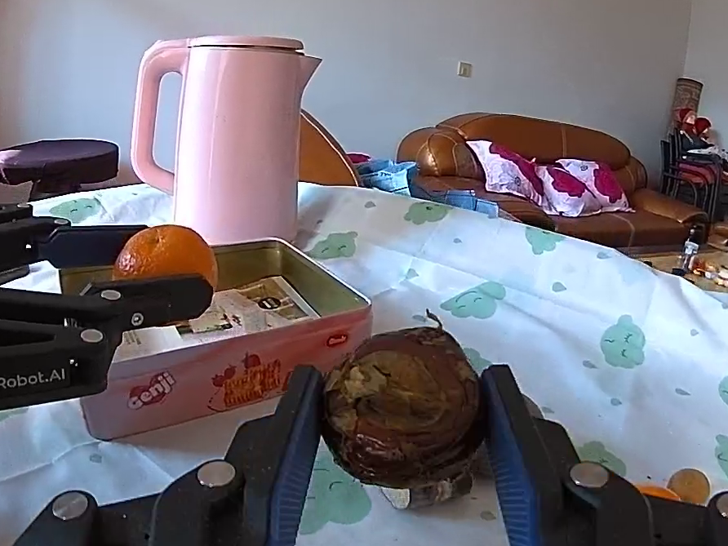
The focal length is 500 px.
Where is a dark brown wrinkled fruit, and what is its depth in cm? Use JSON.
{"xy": [402, 410], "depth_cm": 10.1}
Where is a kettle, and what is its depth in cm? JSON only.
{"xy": [230, 182], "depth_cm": 46.9}
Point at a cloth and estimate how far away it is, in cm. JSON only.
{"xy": [661, 373], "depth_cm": 37.6}
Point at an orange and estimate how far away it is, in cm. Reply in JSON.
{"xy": [167, 248], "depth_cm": 18.9}
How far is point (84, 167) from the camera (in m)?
1.729
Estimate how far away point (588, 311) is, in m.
0.445
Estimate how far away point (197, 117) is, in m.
0.457
